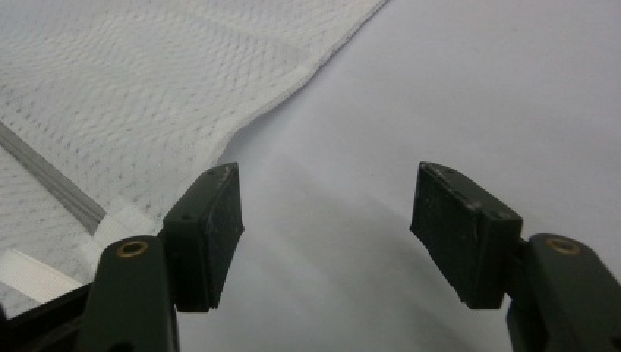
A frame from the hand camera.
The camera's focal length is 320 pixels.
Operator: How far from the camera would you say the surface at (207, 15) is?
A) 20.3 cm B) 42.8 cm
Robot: A
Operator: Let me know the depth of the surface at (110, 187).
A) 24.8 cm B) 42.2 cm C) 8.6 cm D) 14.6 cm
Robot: D
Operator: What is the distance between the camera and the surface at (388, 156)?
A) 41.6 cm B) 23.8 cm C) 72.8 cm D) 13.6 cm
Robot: D
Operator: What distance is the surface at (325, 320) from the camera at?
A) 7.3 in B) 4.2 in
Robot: B
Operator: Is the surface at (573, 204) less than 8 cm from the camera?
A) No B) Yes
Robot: A
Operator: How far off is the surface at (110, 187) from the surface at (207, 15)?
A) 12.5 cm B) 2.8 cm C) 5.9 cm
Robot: A
